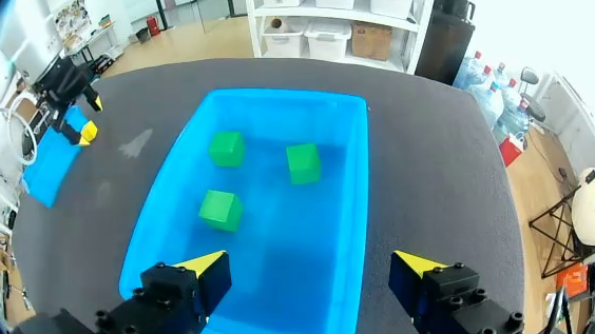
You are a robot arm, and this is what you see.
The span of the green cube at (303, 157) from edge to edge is 0.03 meters.
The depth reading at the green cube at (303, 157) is 0.21 meters.
